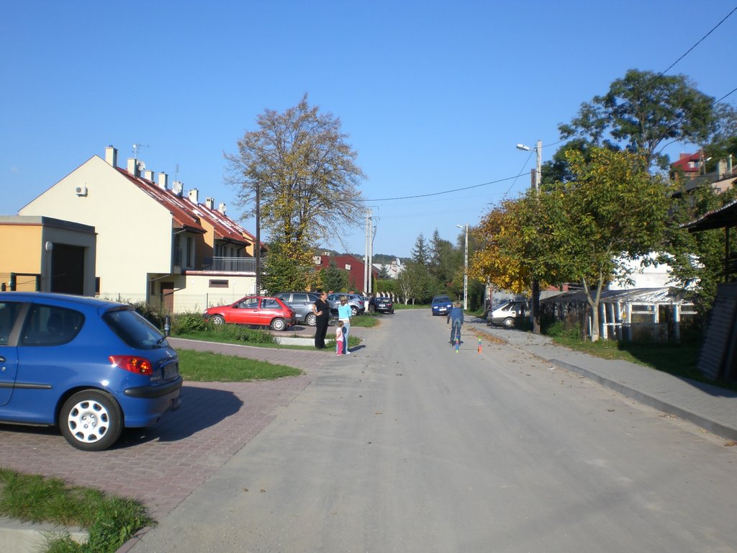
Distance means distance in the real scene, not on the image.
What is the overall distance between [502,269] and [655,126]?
17.0m

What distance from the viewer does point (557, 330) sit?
29234mm

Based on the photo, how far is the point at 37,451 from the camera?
6.89m

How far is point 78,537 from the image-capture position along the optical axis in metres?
4.65

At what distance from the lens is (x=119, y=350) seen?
7.06 m

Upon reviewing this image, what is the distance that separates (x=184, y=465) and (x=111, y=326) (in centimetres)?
176

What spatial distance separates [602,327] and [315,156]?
22.9 metres

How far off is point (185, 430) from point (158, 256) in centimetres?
3412

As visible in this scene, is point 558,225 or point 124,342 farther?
point 558,225

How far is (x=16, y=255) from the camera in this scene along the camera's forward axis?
17062 millimetres

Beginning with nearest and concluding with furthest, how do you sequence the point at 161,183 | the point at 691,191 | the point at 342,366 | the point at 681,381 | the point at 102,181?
the point at 681,381, the point at 342,366, the point at 691,191, the point at 102,181, the point at 161,183

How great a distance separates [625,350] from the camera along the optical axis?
21.4m

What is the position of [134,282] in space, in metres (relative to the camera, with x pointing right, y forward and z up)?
(-14.75, 40.88, -0.39)

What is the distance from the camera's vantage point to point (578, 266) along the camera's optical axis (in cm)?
2450

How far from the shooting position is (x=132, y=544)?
15.5ft

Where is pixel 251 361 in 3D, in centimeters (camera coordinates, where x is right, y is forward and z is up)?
(-283, 1567, -206)

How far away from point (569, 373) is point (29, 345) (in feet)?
42.4

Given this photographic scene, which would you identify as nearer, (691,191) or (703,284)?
(703,284)

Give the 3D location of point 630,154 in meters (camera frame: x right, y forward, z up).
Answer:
(10.02, 24.80, 4.67)

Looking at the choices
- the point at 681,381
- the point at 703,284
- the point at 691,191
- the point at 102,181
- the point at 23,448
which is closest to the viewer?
the point at 23,448

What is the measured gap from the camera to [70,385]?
6898mm

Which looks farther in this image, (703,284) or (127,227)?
(127,227)

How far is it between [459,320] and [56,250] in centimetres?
1317
